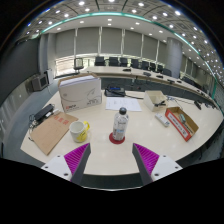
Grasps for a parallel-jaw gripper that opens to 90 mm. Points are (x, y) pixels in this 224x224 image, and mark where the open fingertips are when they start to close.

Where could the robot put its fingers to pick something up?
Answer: [[116, 109], [129, 118]]

